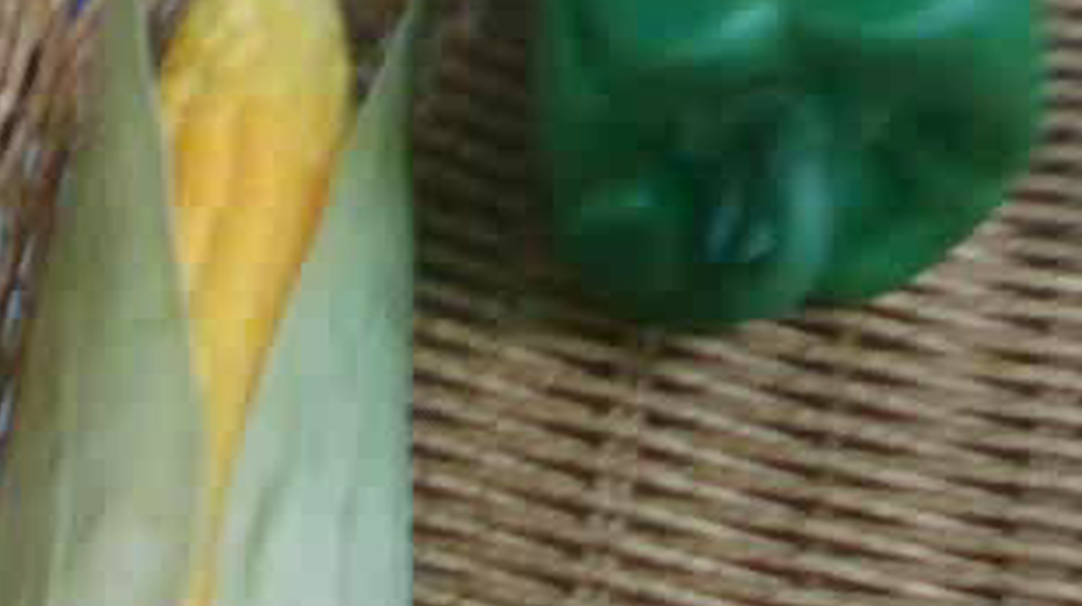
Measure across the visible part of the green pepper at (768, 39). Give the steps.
Real span ≈ 5.6 cm
Edge pixels: (538, 46), (1042, 31)
Apparent span = √((1042 − 538)² + (46 − 31)²) = 504 px
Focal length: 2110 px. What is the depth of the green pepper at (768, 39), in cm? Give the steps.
Distance = focal length × real span ÷ apparent span = 2110 × 5.6 ÷ 504 = 23.4 cm
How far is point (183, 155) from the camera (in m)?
0.249
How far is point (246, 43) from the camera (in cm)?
25.4
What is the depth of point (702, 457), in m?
0.287
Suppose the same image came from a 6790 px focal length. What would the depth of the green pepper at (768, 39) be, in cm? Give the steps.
Distance = focal length × real span ÷ apparent span = 6790 × 5.6 ÷ 504 = 75.4 cm
